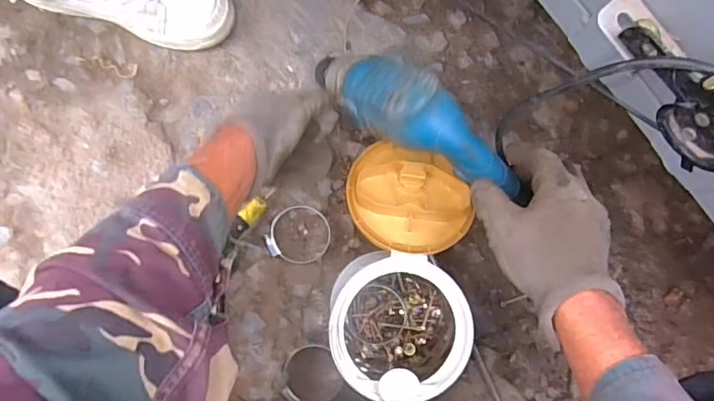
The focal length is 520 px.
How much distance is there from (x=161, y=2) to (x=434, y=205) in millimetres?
359

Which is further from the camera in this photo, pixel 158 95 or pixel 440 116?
pixel 158 95

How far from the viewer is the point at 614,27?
32.5 centimetres

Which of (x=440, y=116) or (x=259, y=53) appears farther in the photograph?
(x=259, y=53)

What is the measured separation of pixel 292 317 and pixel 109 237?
0.327m

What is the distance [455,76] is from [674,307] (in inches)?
16.28

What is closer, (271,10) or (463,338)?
(463,338)

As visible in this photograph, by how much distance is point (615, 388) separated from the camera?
1.004ft

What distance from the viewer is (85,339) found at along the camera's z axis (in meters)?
0.285

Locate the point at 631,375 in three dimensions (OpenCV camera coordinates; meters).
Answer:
(0.166, 0.105, 0.307)

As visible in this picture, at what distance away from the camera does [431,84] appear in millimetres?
421

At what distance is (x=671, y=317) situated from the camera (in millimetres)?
659

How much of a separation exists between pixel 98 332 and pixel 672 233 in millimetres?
668

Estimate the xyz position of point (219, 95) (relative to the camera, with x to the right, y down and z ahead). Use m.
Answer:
(-0.162, -0.125, 0.628)

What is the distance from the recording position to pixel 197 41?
0.601 meters

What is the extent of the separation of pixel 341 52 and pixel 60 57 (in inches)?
12.50

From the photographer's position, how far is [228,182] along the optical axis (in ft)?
1.326

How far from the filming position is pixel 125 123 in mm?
618

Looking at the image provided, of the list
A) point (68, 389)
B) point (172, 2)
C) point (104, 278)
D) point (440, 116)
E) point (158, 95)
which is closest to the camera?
point (68, 389)

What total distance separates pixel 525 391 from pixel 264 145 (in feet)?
1.468

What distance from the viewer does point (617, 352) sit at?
1.045 ft

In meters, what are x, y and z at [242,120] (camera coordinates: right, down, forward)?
(-0.091, -0.064, 0.421)

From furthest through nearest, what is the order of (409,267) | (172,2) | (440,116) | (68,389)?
(172,2) → (409,267) → (440,116) → (68,389)
